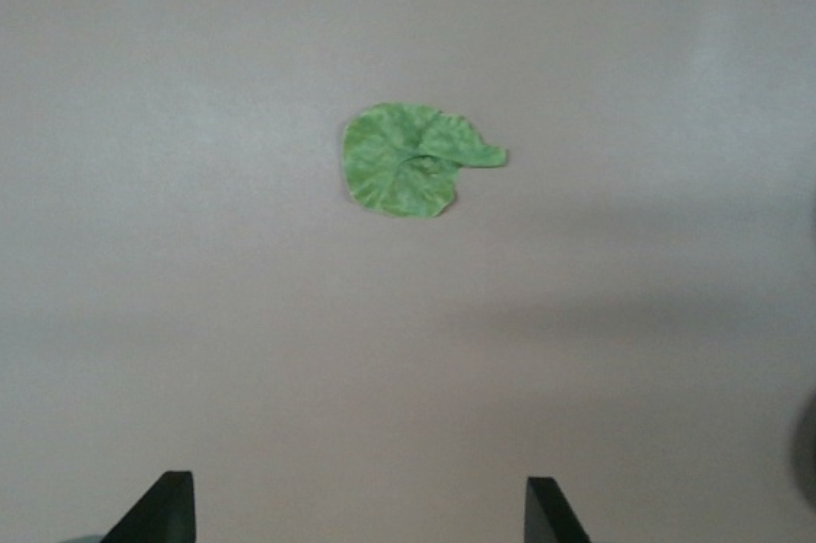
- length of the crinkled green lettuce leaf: 14.9 centimetres.
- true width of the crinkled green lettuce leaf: 10.1 centimetres.
